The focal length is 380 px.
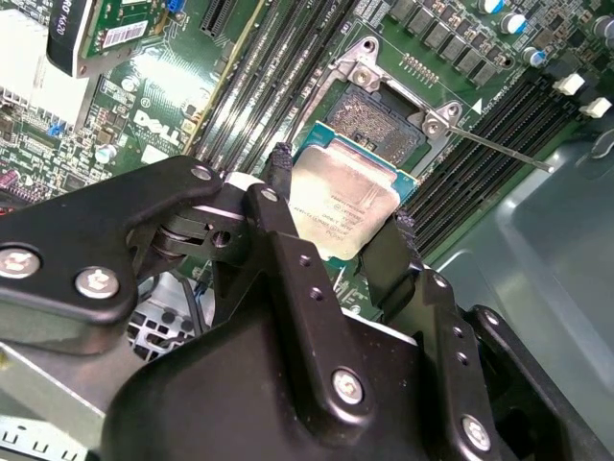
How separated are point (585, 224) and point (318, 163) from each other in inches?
5.37

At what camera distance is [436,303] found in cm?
10.8

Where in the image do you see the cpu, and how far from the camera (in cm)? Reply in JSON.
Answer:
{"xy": [339, 204], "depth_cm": 14.4}

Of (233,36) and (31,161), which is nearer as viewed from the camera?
(233,36)

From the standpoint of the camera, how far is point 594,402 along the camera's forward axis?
13.7 centimetres

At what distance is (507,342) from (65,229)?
0.359 ft

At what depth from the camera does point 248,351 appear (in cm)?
6.6

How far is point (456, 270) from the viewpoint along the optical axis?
23.6 centimetres

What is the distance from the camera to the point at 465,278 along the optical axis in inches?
8.89

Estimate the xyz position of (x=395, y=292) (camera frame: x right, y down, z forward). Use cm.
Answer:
(3.1, 2.2, 12.9)

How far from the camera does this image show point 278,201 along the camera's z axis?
0.111m

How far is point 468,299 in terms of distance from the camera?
0.216 metres

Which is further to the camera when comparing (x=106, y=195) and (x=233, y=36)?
(x=233, y=36)

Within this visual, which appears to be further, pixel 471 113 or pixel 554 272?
pixel 471 113

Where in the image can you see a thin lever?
[499,150]

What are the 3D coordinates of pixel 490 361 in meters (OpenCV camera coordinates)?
(0.051, 0.036, 0.103)

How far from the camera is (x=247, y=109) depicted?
0.201m

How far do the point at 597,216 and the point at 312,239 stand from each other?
0.135 m

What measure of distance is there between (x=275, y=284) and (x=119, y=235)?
0.032 meters
